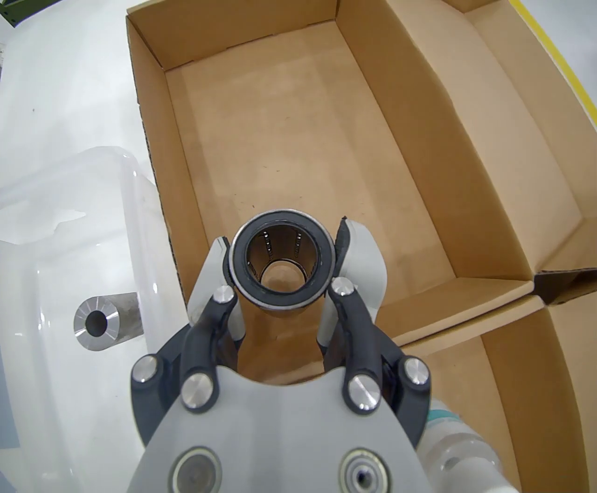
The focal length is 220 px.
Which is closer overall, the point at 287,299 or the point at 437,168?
the point at 287,299

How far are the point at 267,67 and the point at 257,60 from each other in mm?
14

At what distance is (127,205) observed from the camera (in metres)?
0.114

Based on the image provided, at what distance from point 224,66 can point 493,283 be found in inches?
12.42

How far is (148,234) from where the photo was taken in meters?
0.116

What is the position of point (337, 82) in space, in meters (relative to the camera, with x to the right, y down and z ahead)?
(0.049, -0.159, 0.224)

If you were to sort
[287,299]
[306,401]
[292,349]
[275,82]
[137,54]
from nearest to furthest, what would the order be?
1. [306,401]
2. [287,299]
3. [292,349]
4. [137,54]
5. [275,82]

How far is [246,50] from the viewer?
23.6 centimetres

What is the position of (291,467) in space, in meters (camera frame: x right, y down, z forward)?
(0.000, 0.049, 0.044)

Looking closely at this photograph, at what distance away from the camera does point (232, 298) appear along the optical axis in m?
0.087

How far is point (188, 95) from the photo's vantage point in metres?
0.231

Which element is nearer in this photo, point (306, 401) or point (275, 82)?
point (306, 401)

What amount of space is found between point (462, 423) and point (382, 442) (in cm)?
10.8

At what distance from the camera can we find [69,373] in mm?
193

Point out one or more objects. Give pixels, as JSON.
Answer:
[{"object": "ring", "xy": [283, 266]}]

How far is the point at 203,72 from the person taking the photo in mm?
234

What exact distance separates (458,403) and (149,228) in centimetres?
26.7

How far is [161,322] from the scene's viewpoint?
10.5 centimetres
